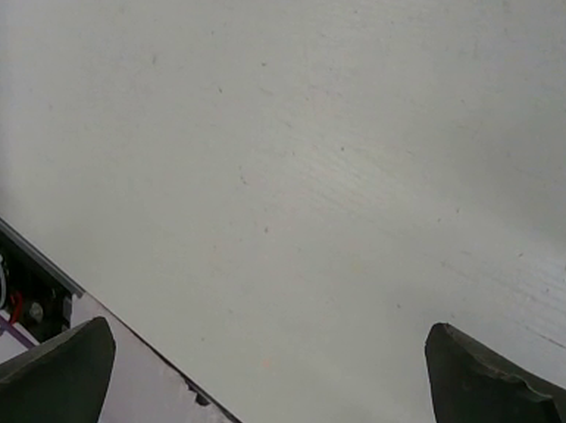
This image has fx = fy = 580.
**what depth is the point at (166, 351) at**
Estimated at 42.3 cm.

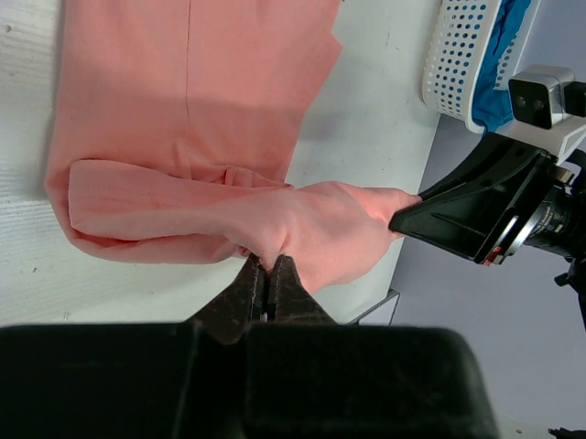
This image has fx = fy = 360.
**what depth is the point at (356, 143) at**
Estimated at 47.9 cm.

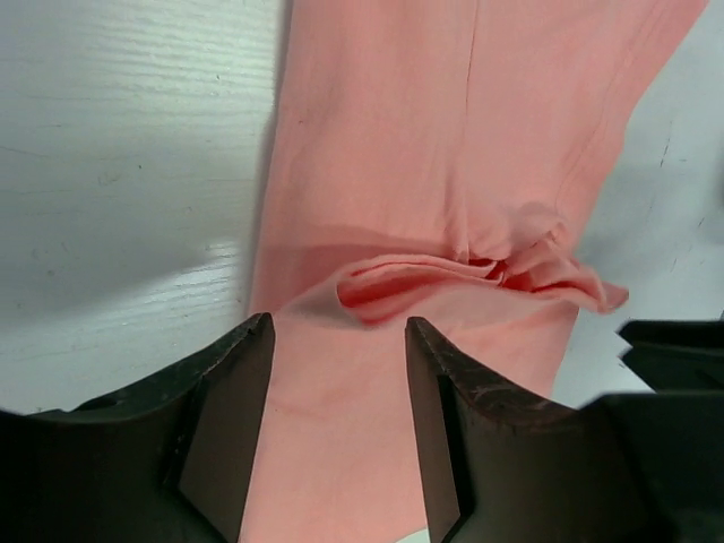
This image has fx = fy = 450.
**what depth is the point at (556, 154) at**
Estimated at 25.0 cm.

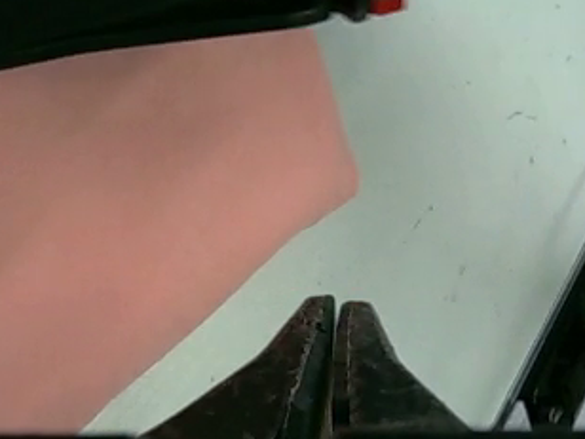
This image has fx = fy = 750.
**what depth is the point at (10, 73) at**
Estimated at 20.3 cm.

